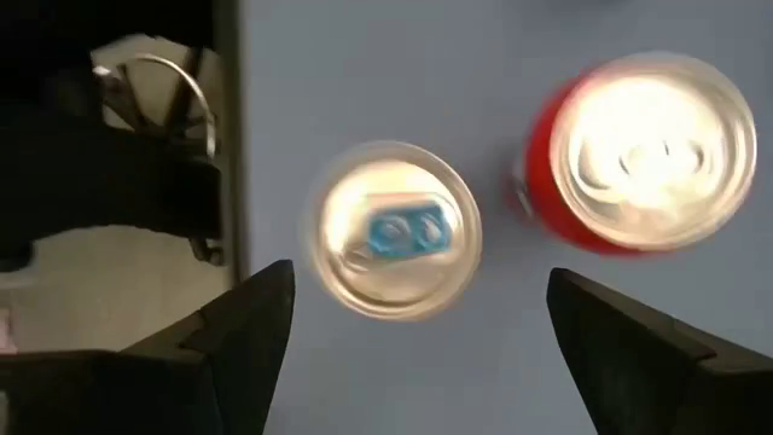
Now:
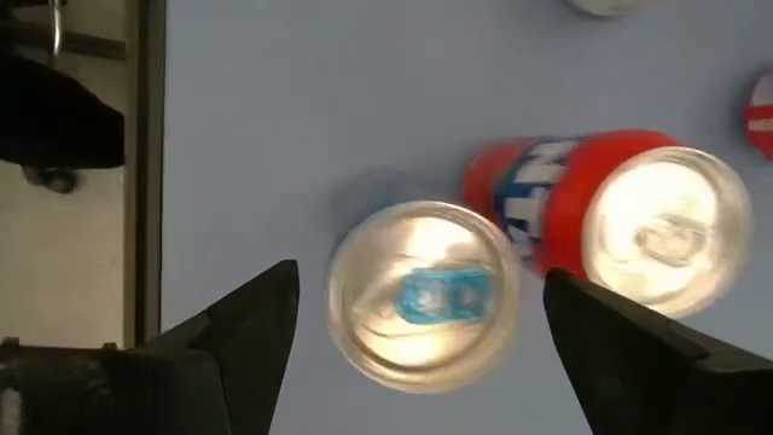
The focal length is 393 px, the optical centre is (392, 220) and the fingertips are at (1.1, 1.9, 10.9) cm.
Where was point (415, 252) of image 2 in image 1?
[380, 190]
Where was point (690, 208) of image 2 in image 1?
[692, 130]
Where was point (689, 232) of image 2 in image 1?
[686, 152]
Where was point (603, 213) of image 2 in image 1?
[579, 141]
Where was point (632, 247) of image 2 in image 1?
[621, 173]
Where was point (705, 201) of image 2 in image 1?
[708, 121]
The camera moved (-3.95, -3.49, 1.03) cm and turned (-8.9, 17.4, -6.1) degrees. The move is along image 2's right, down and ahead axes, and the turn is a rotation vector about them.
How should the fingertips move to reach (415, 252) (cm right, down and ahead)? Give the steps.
Same point in image 1: (380, 190)
Lens distortion: small
With the camera's turn undone = (380, 190) rotated by (8.9, -17.4, 6.1) degrees = (261, 115)
Shift in x = 261 − 415 = -154 px
Pixels from centre = 261 − 392 = -131 px
Depth = (focal length × move right − pixels from centre × move ahead) ÷ shift = (393 × (-3.95) − (-131) × 1.03) ÷ (-154) = (-1552.35 − (-134.93)) ÷ (-154) = -1417.42 ÷ (-154) = 9.2 cm
Right of the camera = (x − centre x) × depth ÷ focal length = (415 − 392) × 9.2 ÷ 393 = 0.5 cm
Down from the camera = (y − centre y) × depth ÷ focal length = (252 − 220) × 9.2 ÷ 393 = 0.7 cm
Offset = (right, down, depth) − fingertips = (0.5, 0.7, 9.2) − (1.1, 1.9, 10.9) = (-0.6, -1.2, -1.7) cm
If I closed now, would that point be between the fingertips? maybe
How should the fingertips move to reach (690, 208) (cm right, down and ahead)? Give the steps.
Same point in image 1: (692, 130)
Lens distortion: small
With the camera's turn undone = (692, 130) rotated by (8.9, -17.4, 6.1) degrees = (551, 106)
Shift in x = 551 − 690 = -139 px
Pixels from centre = 551 − 392 = 159 px
Depth = (focal length × move right − pixels from centre × move ahead) ÷ shift = (393 × (-3.95) − 159 × 1.03) ÷ (-139) = (-1552.35 − 163.77) ÷ (-139) = -1716.12 ÷ (-139) = 12.3 cm
Right of the camera ≈ 9.5 cm
Down from the camera ≈ -0.4 cm
Offset = (right, down, depth) − fingertips = (9.5, -0.4, 12.3) − (1.1, 1.9, 10.9) = (8.4, -2.3, 1.4) cm
If I closed now, would that point be between the fingertips? no
